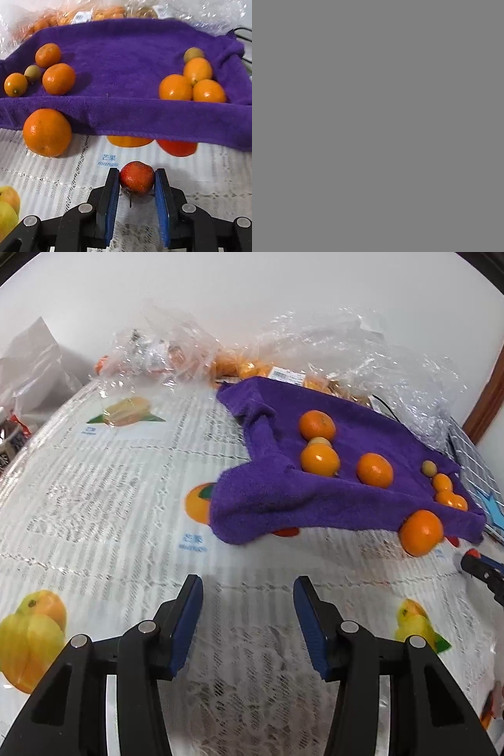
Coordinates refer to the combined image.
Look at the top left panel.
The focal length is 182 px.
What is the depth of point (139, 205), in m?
0.123
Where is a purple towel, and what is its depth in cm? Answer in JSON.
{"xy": [127, 60], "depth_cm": 23.3}
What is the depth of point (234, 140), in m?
0.139
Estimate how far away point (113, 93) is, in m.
0.193
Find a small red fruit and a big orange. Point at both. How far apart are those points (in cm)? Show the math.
Small red fruit: pixel (137, 177), depth ≈ 11.0 cm
Big orange: pixel (47, 132), depth ≈ 12.8 cm
Difference across the image ≈ 7.4 cm
Depth difference = 12.8 - 11.0 = 1.8 cm
Distance = √(difference across the image² + depth difference²) = √(7.4² + 1.8²) = 7.6 cm
